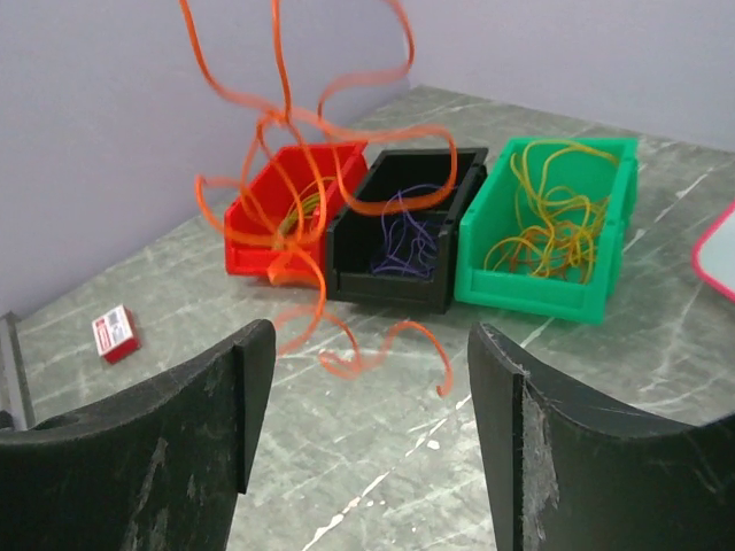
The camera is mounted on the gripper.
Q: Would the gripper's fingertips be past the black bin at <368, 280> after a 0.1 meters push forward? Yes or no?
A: No.
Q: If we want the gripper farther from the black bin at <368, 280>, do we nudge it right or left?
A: Right.
